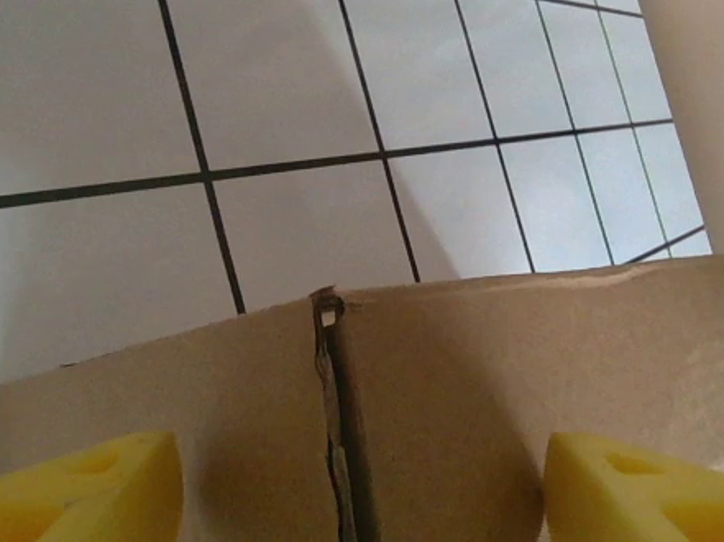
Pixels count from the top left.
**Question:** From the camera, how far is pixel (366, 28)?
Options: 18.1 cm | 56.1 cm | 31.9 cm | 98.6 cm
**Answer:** 31.9 cm

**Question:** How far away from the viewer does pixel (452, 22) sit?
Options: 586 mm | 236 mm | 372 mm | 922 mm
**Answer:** 372 mm

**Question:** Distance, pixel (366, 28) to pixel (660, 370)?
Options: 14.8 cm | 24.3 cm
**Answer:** 24.3 cm

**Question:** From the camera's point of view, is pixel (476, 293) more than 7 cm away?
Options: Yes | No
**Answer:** Yes

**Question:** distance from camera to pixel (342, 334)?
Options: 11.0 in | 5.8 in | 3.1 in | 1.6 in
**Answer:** 3.1 in

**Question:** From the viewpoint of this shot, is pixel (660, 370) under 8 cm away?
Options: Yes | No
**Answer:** No

